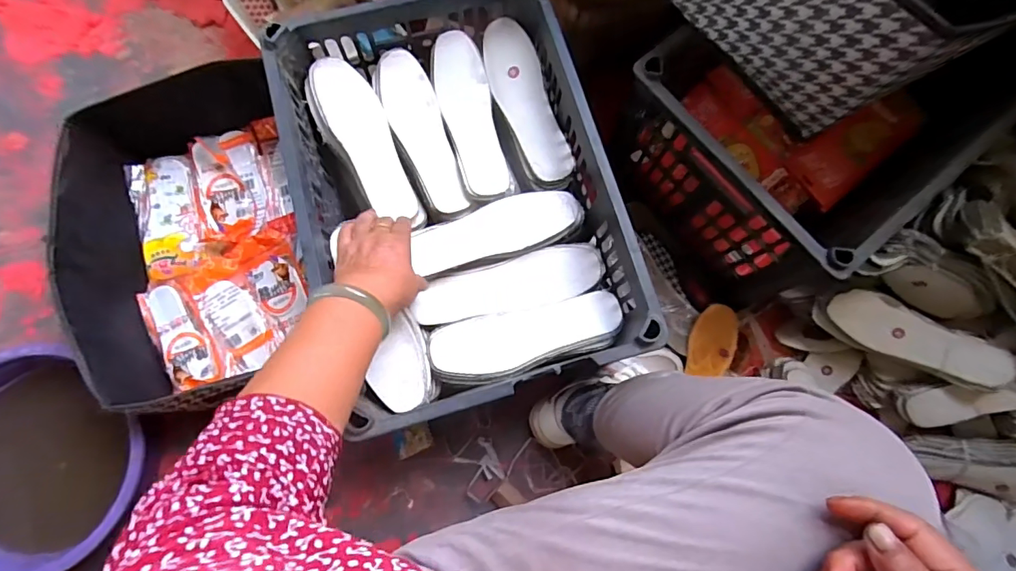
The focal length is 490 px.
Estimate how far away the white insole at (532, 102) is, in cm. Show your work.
Edge pixels: (496, 19), (555, 186)
Real span ~ 23.3 cm
Span in the image = sqrt((555 - 496)**2 + (186 - 19)**2) = 177 px
Distance from the camera = focal length * real span / span in the image = 490 * 23.3 / 177 = 64.5 cm
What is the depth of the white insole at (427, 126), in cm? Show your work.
Edge pixels: (390, 49), (452, 218)
Real span ~ 23.3 cm
Span in the image = sqrt((452 - 390)**2 + (218 - 49)**2) = 180 px
Distance from the camera = focal length * real span / span in the image = 490 * 23.3 / 180 = 63.4 cm
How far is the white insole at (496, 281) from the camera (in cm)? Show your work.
Edge pixels: (412, 314), (603, 260)
Real span ~ 24.2 cm
Span in the image = sqrt((603 - 412)**2 + (314 - 260)**2) = 198 px
Distance from the camera = focal length * real span / span in the image = 490 * 24.2 / 198 = 59.9 cm
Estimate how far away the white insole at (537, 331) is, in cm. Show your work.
Edge pixels: (430, 361), (623, 318)
Real span ~ 23.2 cm
Span in the image = sqrt((623 - 430)**2 + (361 - 318)**2) = 198 px
Distance from the camera = focal length * real span / span in the image = 490 * 23.2 / 198 = 57.4 cm
